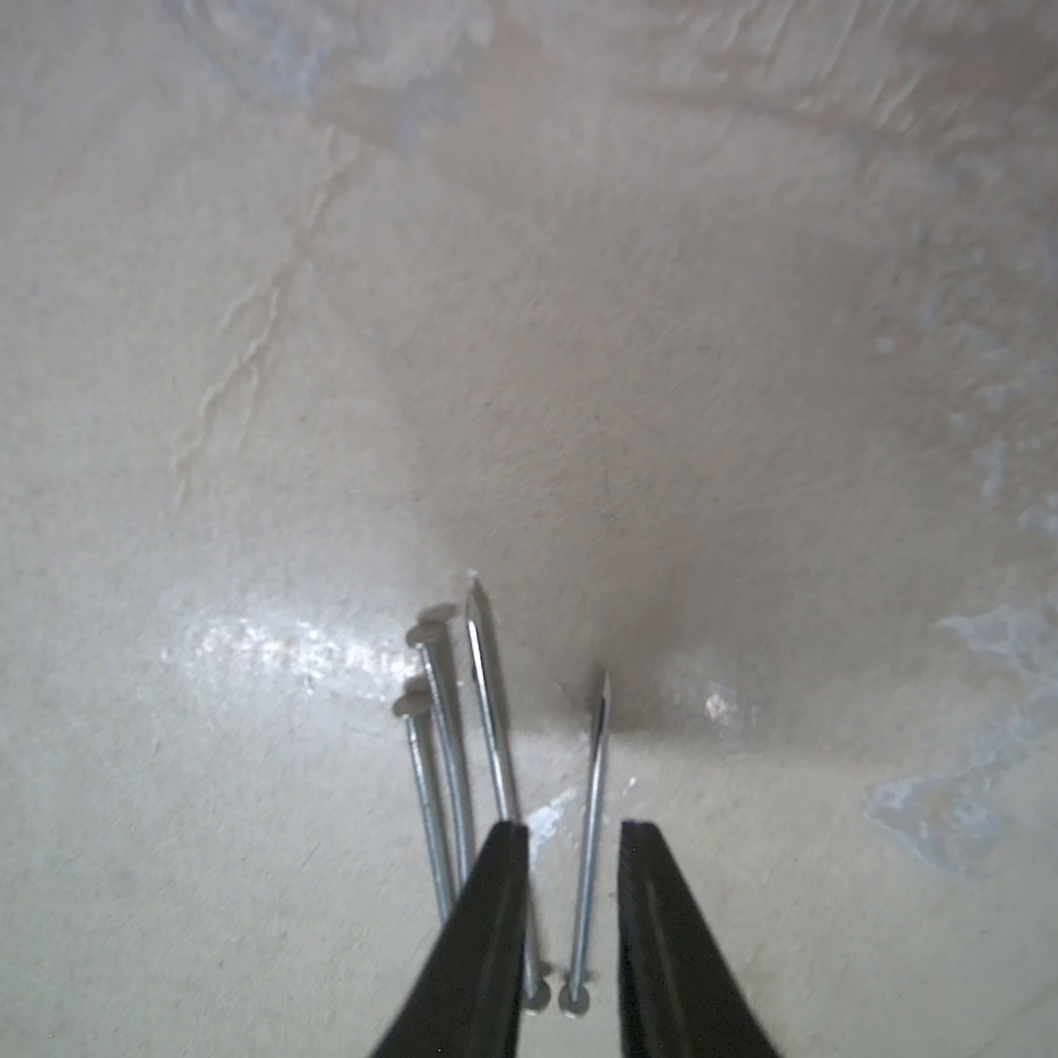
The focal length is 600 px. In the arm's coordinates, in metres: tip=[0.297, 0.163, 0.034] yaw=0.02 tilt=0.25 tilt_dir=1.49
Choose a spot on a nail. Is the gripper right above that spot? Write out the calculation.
Nail: at (480, 629)
Where the gripper would land: (574, 767)
Offset right in the image ≈ -0.018 m
Offset up in the image ≈ 0.028 m
Image right, in the arm's axes = (cos(yaw), sin(yaw)) = (cos(0.02), sin(0.02)) = (1.000, 0.020)
Image up, in the arm's axes = (-sin(yaw), cos(yaw)) = (-0.020, 1.000)
Move = offset right × image right + offset up × image up = -0.018 × (1.000, 0.020) + 0.028 × (-0.020, 1.000) = (-0.019, 0.028) m
Goal = tip + move = (0.297, 0.163) + (-0.019, 0.028) = (0.278, 0.191) m
Length of the move = √((-0.019)² + 0.028²) = 0.034 m
Lined up (within 0.02 m)? 0.034 ≥ 0.02, so no
